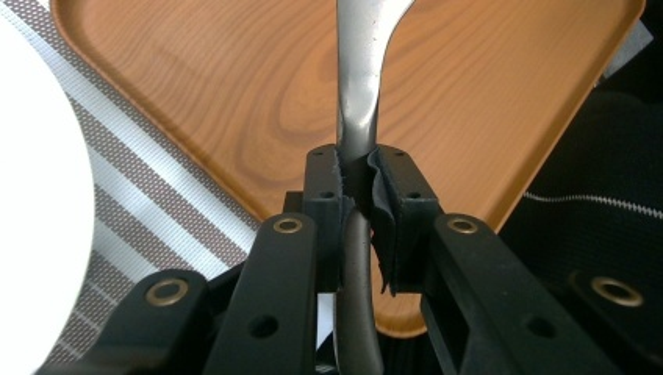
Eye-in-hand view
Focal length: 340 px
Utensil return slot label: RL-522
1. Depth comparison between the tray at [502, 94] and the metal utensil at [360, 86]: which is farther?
Farther: the tray
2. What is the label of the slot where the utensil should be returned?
The utensil should go back to the slot labelled RL-522.
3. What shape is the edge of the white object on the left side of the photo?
Its visible edge is curved, like part of a circle or an oval.
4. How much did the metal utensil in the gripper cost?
I can't tell what the utensil cost from this photo.
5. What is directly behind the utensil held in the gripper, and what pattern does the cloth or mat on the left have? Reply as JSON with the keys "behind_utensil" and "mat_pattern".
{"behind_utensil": "brown wood-grain tray", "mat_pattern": "stripes"}
